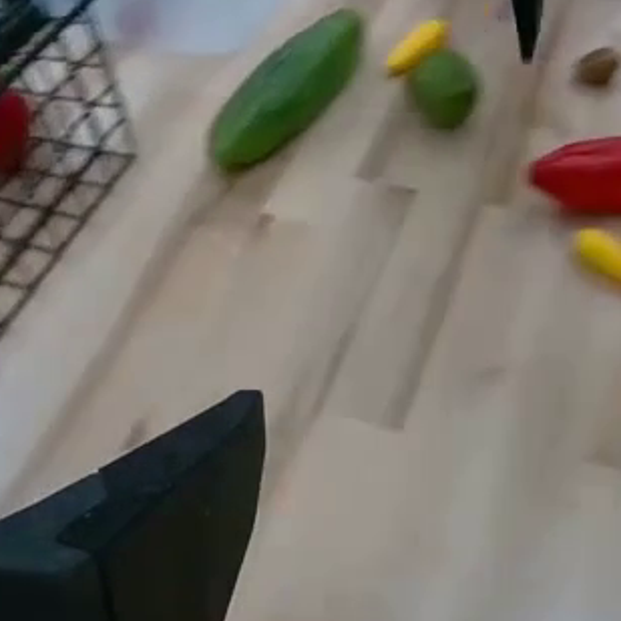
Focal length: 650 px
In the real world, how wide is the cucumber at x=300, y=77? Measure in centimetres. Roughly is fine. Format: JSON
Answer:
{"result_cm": 5}
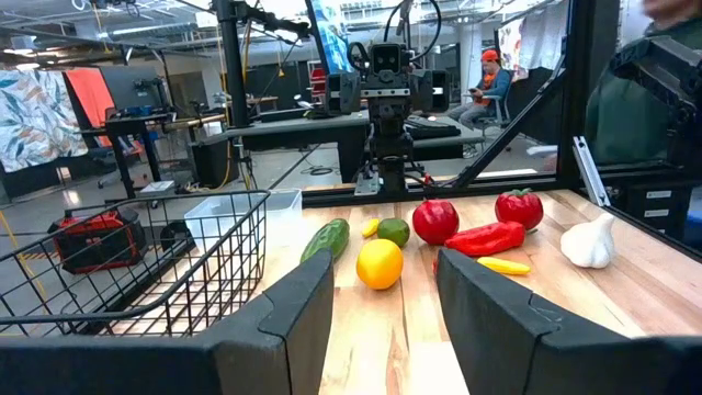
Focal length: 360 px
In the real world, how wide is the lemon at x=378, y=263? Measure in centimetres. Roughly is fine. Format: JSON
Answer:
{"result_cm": 5}
